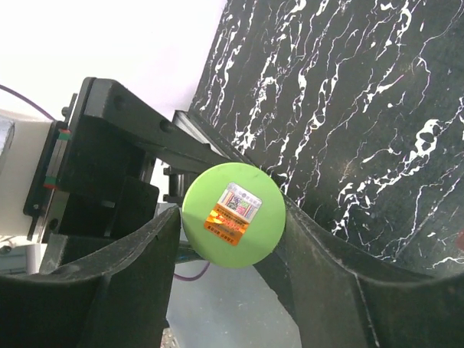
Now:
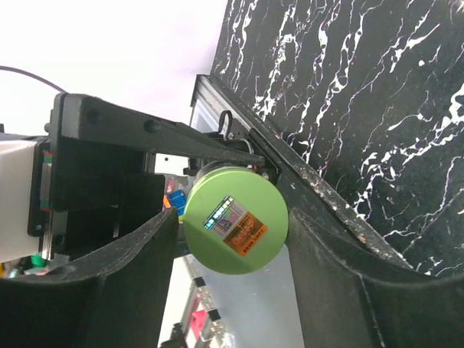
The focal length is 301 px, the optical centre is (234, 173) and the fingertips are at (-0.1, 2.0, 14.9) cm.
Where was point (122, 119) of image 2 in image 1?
[142, 112]
